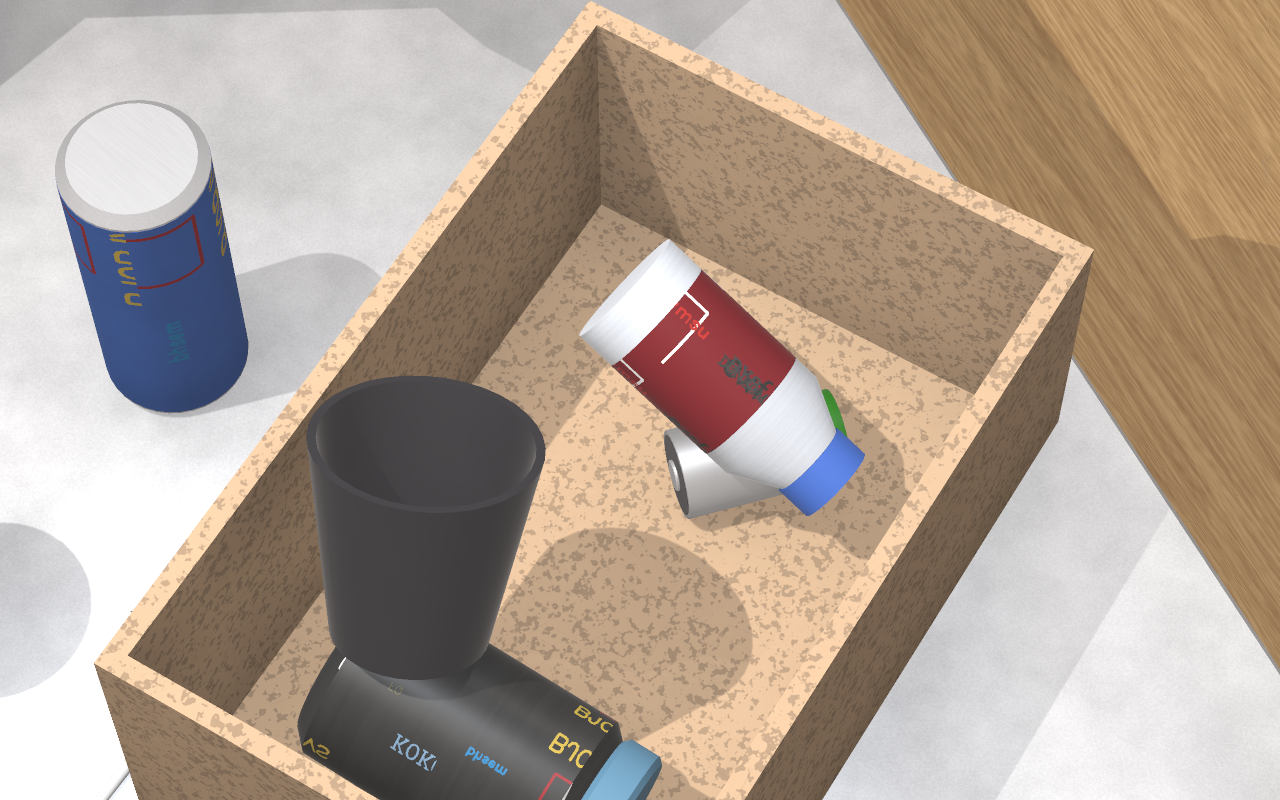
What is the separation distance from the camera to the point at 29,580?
4.126 ft

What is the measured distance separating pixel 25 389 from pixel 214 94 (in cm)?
14.5

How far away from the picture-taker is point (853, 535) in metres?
1.262

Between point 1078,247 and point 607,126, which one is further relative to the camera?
point 607,126

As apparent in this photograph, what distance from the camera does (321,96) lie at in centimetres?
136.0

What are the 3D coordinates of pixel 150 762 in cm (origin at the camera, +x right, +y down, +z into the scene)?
(-16.2, 12.0, 116.2)

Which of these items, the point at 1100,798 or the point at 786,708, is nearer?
the point at 786,708

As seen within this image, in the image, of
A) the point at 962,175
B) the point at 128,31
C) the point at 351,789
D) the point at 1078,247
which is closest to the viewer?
the point at 351,789

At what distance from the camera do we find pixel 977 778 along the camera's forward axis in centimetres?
121.9

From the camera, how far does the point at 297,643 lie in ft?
4.074

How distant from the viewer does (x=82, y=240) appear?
1.195 m

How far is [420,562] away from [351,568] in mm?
26

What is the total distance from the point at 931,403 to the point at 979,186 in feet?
3.019

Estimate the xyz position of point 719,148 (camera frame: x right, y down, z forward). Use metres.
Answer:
(0.028, -0.090, 1.250)

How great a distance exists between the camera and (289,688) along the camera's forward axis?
1.233 meters

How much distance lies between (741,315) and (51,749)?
11.22 inches

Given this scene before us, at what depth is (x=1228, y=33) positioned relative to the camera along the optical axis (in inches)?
88.55

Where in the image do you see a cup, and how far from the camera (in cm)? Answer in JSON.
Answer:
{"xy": [410, 558], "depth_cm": 109.6}
